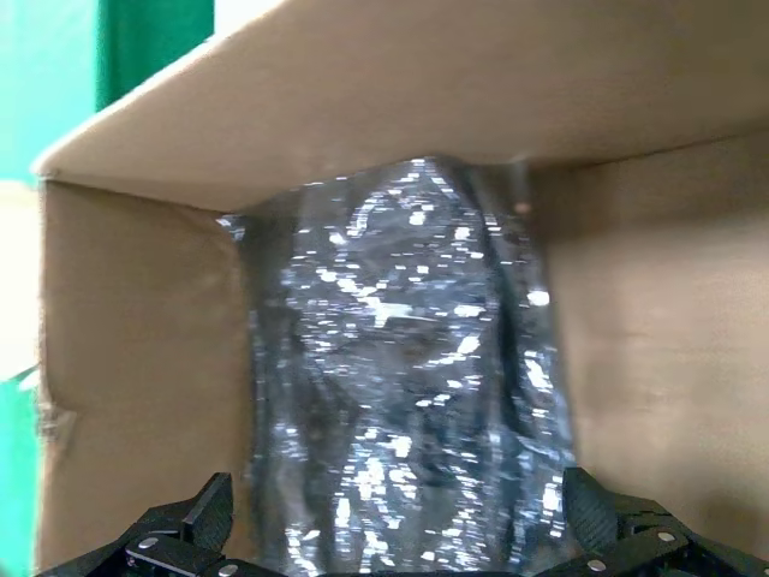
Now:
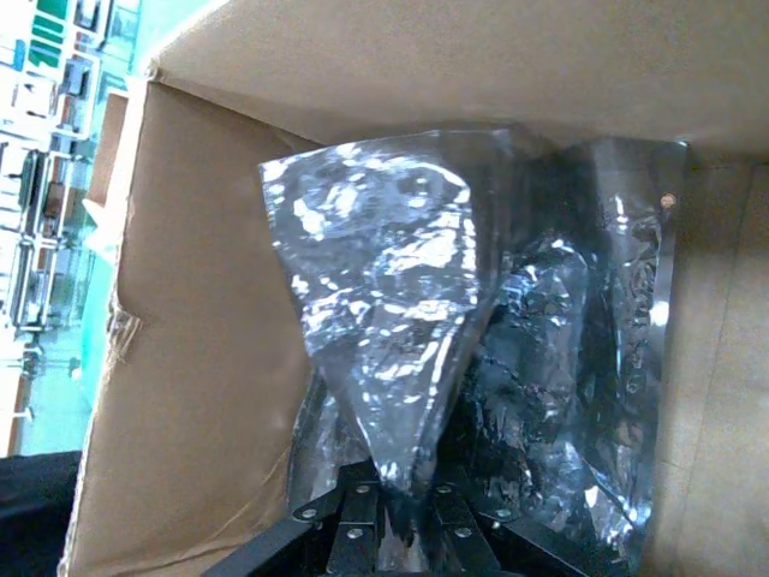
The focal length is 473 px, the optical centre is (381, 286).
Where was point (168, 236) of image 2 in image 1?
[90, 324]
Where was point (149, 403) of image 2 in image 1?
[98, 496]
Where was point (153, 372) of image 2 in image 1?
[96, 463]
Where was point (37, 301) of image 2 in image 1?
out of view
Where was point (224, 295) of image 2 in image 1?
[155, 370]
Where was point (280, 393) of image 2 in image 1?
[228, 454]
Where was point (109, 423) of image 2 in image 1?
[58, 528]
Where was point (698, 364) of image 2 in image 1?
[576, 330]
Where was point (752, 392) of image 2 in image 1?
[617, 340]
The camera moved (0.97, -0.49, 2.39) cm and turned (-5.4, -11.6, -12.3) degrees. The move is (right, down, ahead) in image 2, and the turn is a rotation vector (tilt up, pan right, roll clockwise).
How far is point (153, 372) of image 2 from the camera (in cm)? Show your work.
Same point in image 1: (96, 463)
Lens distortion: small
Without the rotation = (96, 463) rotated by (5.4, 11.6, 12.3) degrees = (196, 353)
Disparity in x = 196 − 153 = 43 px
Pixels from centre = 196 − 381 = -185 px
Depth = (focal length × move right − pixels from centre × move ahead) ÷ disparity = (473 × 0.97 − (-185) × 2.39) ÷ 43 = (458.81 − (-442.15)) ÷ 43 = 900.96 ÷ 43 = 21.0 cm
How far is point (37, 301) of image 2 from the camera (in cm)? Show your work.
Same point in image 1: out of view, so can't triangulate
Depth by eye ≈ 519.6 cm
